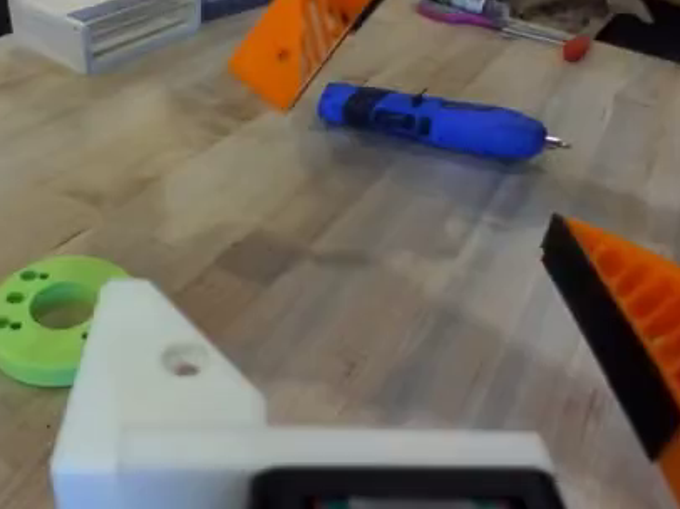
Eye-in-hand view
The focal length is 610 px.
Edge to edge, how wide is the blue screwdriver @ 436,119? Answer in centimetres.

4.3 cm

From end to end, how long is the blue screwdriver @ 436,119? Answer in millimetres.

223 mm

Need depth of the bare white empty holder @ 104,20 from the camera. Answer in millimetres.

626 mm

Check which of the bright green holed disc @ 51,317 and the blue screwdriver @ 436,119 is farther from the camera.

the blue screwdriver

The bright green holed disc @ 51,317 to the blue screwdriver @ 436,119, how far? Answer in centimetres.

36.3 cm

